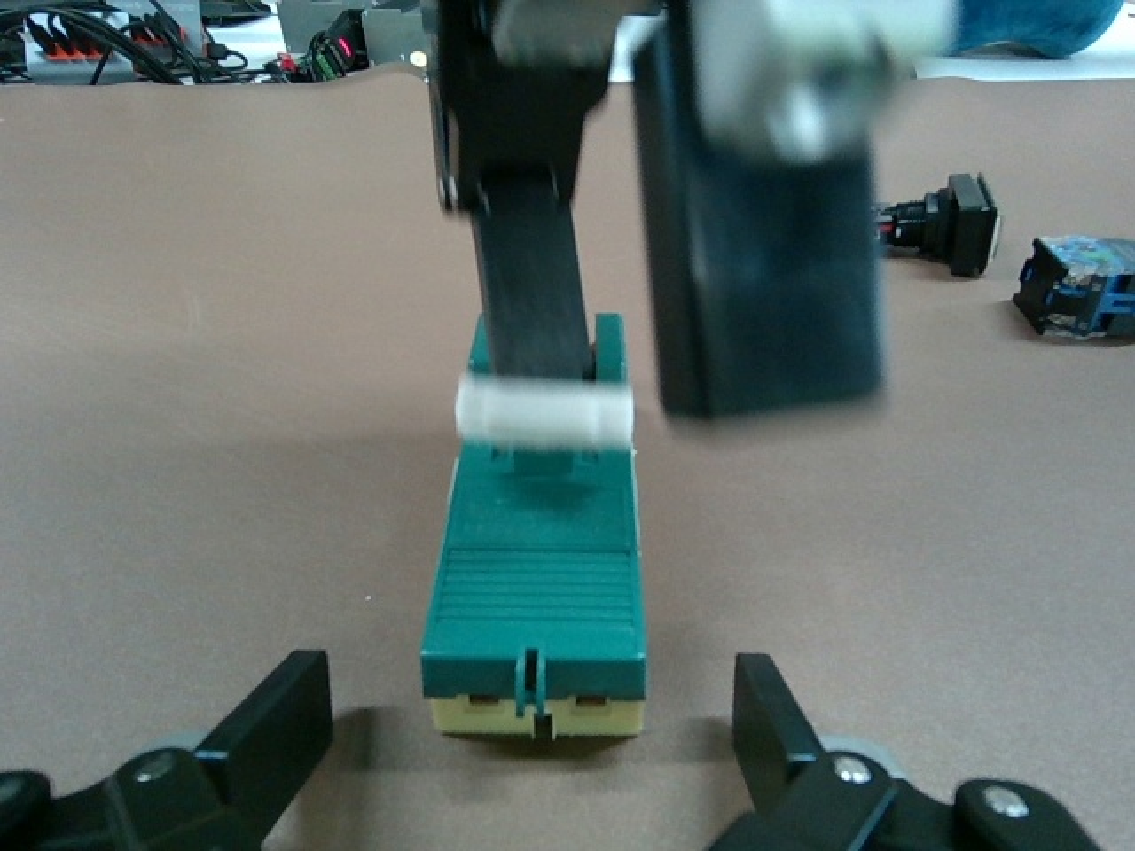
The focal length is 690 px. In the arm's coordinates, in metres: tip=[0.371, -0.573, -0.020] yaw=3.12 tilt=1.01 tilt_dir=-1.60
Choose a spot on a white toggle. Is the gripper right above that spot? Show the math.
White toggle: at (543, 412)
Going straight down, the gripper lands at: (529, 692)
Offset right in the picture ~ 0.003 m
Offset up in the picture ~ 0.031 m
Picture right, in the arm's axes = (cos(yaw), sin(yaw)) = (cos(3.12), sin(3.12)) = (-1.000, 0.022)
Picture up, in the arm's axes = (-sin(yaw), cos(yaw)) = (-0.022, -1.000)
Move = offset right * picture right + offset up * picture up = 0.003 * (-1.000, 0.022) + 0.031 * (-0.022, -1.000) = (-0.004, -0.031) m
New position = tip + move = (0.371, -0.573) + (-0.004, -0.031) = (0.367, -0.604) m
Distance to move = sqrt((-0.004)**2 + (-0.031)**2) = 0.031 m
Lined up (within 0.02 m)? 0.031 >= 0.02, so no
